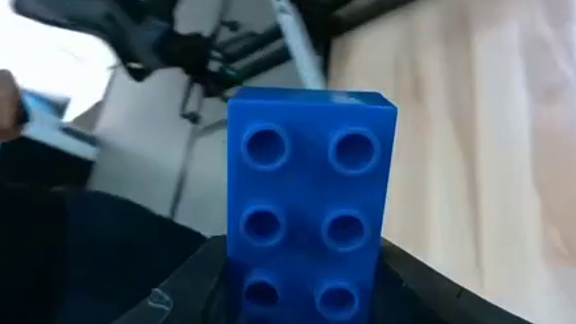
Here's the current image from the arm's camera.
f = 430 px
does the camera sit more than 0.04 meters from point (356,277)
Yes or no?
yes
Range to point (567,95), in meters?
0.379 meters
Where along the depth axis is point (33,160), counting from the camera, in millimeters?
3204 millimeters
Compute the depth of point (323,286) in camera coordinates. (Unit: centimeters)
8.5 centimeters
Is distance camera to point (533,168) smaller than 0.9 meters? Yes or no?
yes
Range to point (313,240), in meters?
0.084 meters
